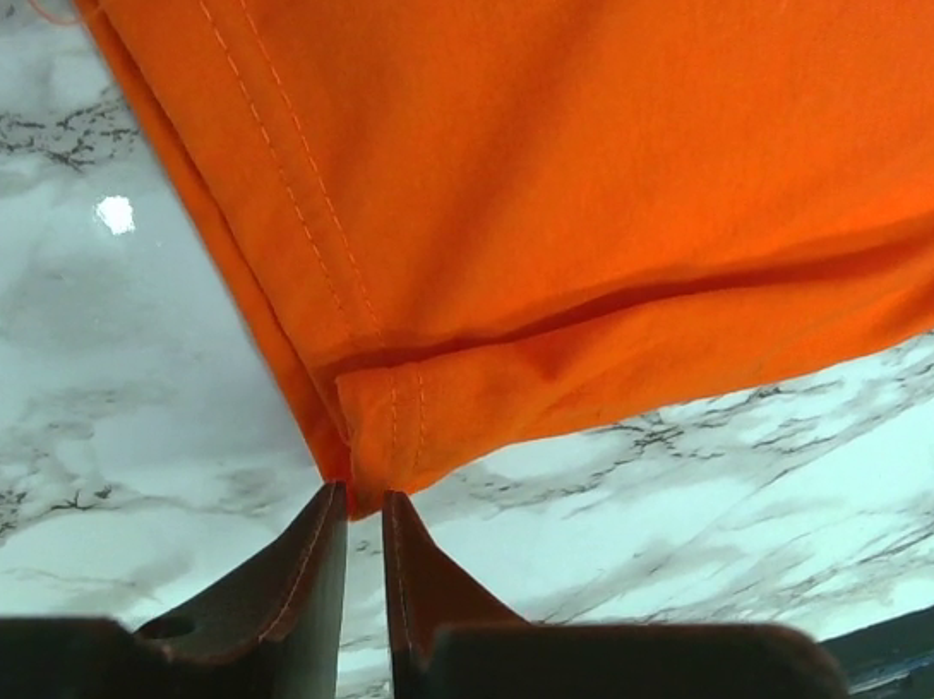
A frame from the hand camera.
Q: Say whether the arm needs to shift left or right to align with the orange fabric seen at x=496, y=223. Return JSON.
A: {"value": "right"}
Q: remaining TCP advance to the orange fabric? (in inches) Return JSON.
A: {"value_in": 1.4}
